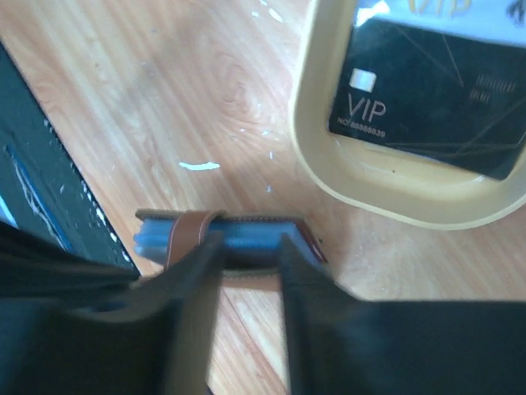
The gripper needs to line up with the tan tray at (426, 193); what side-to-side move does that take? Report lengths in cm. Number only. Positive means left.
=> -9.0
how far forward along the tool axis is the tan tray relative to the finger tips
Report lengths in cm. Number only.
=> 3.7
